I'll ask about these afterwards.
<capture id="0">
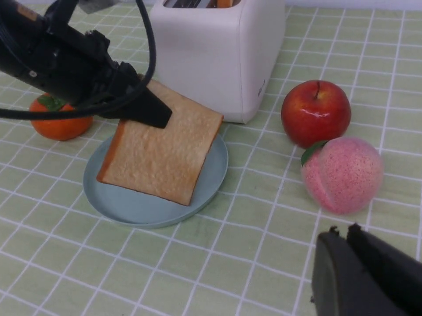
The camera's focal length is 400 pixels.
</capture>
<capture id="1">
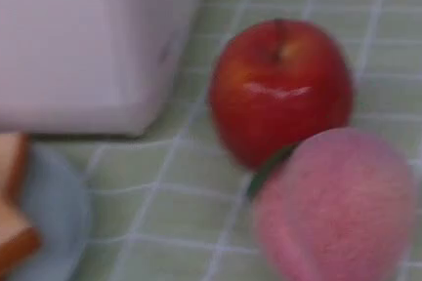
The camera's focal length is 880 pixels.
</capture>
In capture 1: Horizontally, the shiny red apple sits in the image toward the right.
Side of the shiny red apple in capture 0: right.
